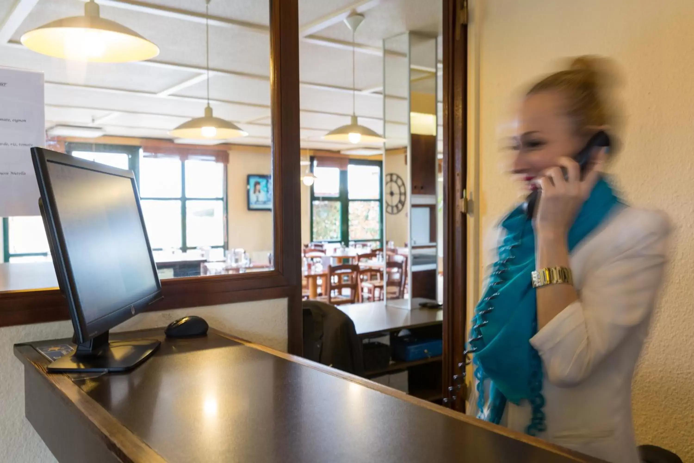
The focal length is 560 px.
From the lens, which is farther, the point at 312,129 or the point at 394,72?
the point at 312,129

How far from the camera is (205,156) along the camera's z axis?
3330 mm

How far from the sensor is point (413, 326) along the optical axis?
332 centimetres

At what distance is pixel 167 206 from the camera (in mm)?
1938

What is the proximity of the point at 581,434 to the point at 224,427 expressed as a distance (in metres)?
0.67

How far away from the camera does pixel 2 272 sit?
4.98 feet

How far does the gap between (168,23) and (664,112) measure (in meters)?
1.95

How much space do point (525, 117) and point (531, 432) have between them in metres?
0.62

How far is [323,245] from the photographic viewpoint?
9922 mm

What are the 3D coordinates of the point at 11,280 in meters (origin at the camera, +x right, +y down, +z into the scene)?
(-0.91, 0.13, 1.50)

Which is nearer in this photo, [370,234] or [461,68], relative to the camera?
[461,68]

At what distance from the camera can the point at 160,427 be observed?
865 millimetres

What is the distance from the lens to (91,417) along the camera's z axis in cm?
90

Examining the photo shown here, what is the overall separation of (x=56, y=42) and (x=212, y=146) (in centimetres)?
209

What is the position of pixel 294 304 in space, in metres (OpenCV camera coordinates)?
(-0.18, 0.25, 1.92)

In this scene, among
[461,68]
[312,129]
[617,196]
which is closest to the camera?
[617,196]

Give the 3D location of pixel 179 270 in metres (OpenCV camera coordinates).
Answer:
(-0.53, 0.12, 1.75)

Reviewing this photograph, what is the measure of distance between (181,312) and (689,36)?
5.87ft

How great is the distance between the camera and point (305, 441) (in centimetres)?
81

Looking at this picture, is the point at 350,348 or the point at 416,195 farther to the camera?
the point at 416,195

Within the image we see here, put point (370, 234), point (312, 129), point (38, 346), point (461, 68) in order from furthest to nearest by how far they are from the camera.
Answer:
point (370, 234) → point (312, 129) → point (461, 68) → point (38, 346)

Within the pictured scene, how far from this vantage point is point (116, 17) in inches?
75.0

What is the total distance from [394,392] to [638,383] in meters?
1.28
